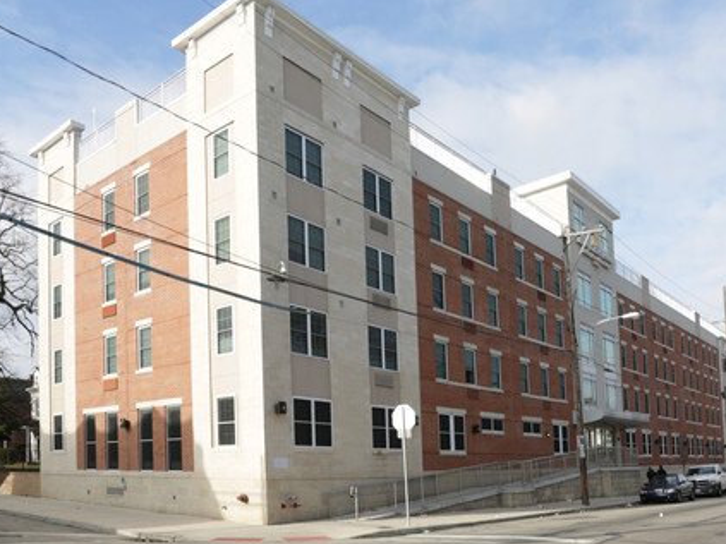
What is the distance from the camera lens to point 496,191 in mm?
41167

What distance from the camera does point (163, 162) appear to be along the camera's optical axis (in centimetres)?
3039

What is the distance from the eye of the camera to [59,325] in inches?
1438

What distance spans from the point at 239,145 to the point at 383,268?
7.78 meters

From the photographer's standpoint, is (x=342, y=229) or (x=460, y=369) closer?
(x=342, y=229)

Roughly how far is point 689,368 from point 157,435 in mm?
55242

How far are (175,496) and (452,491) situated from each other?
10764mm

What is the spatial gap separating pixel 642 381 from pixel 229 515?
40.6m

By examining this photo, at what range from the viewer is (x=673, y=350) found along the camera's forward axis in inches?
2659

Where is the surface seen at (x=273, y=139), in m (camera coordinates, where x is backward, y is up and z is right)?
(-26.89, 4.20, -2.82)

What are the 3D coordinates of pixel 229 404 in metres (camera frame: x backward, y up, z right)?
(-26.22, -4.06, -4.10)

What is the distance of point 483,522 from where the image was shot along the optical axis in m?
24.1

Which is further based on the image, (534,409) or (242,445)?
(534,409)

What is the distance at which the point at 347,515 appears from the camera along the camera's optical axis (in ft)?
86.9

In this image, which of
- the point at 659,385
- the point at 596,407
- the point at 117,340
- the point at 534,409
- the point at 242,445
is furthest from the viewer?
the point at 659,385

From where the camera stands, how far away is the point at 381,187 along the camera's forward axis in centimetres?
3223

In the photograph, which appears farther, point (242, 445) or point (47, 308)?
point (47, 308)

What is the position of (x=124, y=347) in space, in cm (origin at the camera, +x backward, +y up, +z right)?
(-3166, -278, -879)

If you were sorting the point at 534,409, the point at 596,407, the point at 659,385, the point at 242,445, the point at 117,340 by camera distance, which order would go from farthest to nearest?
the point at 659,385
the point at 596,407
the point at 534,409
the point at 117,340
the point at 242,445

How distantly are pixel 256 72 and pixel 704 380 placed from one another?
207ft

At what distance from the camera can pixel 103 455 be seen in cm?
3227

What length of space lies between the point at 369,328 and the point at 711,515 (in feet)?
41.8

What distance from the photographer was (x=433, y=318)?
34.1m
